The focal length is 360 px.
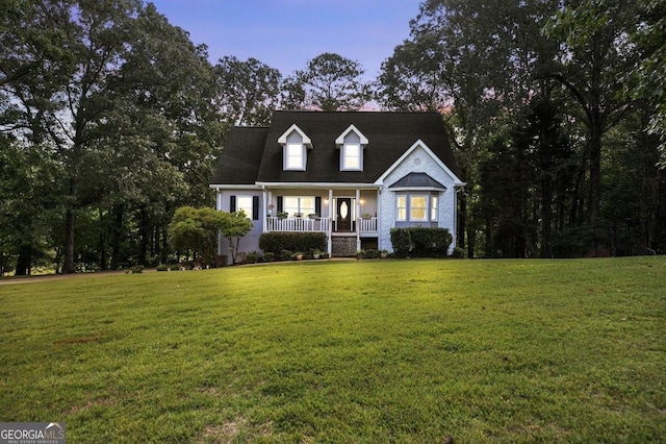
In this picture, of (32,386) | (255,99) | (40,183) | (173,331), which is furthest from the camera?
(255,99)

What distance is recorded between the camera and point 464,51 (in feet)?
72.1

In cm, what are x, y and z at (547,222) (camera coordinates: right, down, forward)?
(1192, 3, 2023)

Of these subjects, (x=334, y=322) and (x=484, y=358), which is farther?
(x=334, y=322)

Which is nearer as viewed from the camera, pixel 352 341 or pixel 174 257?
pixel 352 341

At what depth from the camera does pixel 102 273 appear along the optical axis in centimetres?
1717

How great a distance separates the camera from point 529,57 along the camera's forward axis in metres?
20.7

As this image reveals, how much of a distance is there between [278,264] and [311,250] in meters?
2.89

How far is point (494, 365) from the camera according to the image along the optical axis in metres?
3.71

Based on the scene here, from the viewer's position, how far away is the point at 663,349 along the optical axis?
13.1 ft

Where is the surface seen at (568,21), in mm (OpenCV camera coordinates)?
(3999, -3399, 6191)

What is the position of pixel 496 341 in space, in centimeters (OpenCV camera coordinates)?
(196, 142, 436)

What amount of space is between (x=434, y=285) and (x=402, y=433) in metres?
5.83

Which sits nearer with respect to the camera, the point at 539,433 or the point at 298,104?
the point at 539,433

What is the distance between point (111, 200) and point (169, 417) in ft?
66.7

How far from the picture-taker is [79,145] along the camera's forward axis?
20.2 meters

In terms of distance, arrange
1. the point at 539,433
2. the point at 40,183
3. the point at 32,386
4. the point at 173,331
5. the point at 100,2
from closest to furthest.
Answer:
the point at 539,433, the point at 32,386, the point at 173,331, the point at 40,183, the point at 100,2

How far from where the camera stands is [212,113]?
2805cm

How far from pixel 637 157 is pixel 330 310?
68.5ft

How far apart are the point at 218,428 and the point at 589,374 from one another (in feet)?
11.2

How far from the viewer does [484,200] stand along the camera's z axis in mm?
22469

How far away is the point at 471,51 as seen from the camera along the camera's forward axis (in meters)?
21.4

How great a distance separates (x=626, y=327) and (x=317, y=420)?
14.2 ft
